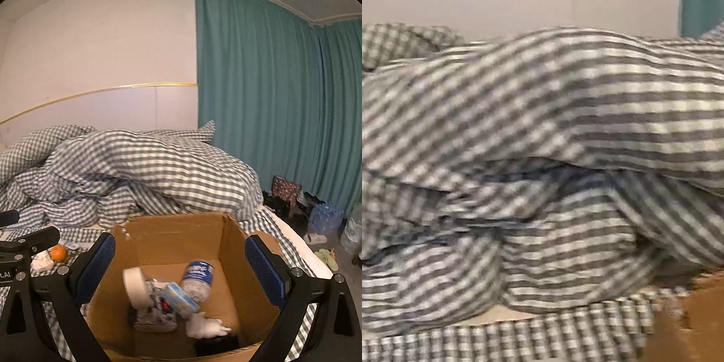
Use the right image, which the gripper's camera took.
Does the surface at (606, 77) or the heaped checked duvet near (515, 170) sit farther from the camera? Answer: The heaped checked duvet near (515, 170)
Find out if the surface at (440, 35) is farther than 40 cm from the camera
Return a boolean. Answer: True
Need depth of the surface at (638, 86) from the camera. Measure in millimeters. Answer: 361 mm
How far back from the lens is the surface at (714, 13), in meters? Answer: 1.30 m
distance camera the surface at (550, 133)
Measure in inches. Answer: 17 in
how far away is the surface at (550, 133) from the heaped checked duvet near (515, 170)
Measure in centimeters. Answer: 7 cm
